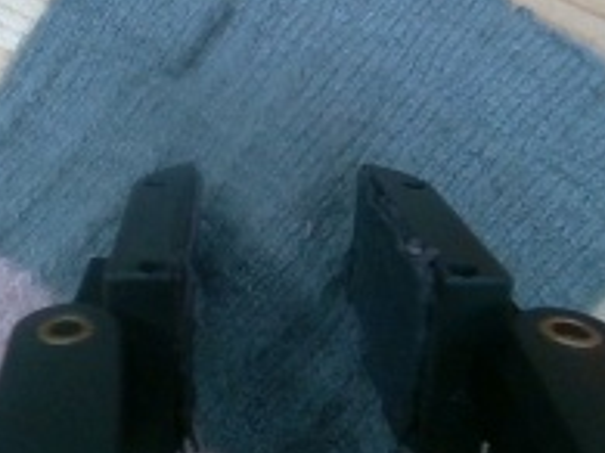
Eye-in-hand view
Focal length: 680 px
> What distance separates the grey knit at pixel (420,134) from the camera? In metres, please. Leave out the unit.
0.106
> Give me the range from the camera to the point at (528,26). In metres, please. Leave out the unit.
0.116
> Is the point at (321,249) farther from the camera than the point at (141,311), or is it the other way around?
point at (321,249)
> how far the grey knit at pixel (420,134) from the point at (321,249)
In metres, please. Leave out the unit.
0.025
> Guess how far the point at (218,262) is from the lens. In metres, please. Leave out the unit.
0.096
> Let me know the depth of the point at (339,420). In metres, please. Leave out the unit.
0.090
